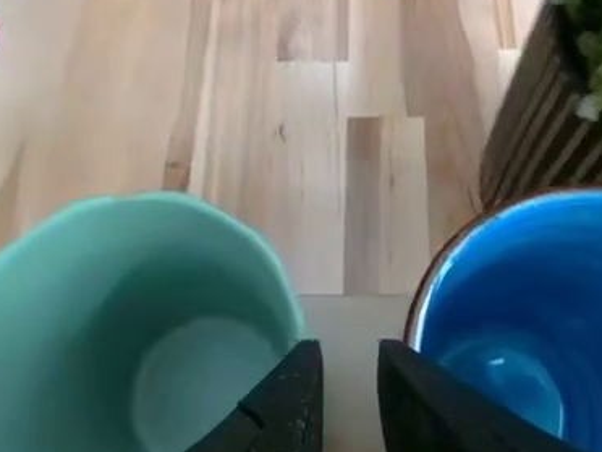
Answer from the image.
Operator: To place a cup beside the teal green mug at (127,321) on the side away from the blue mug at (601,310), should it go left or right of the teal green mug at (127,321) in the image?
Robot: left
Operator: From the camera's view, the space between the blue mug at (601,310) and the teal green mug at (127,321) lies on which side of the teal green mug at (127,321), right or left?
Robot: right
